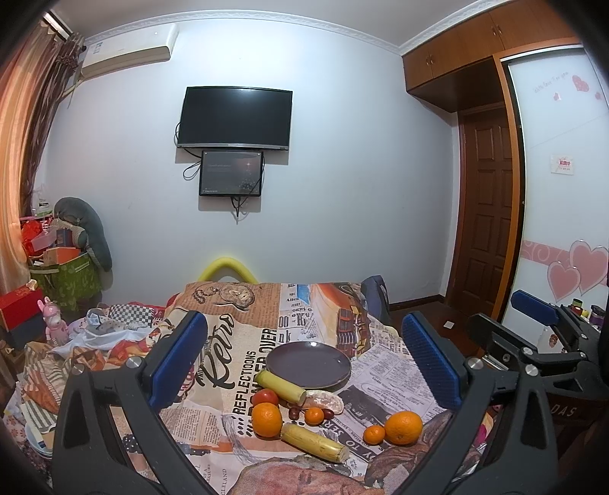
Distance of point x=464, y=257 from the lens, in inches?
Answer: Roughly 75.1 inches.
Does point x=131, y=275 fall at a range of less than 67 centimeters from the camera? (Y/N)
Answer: N.
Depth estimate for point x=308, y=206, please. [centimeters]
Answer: Roughly 161.7 centimeters.
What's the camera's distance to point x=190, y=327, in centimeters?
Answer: Roughly 9.6 centimeters.
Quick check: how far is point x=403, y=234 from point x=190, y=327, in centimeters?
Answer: Roughly 202.7 centimeters.
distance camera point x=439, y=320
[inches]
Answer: Roughly 71.3 inches.
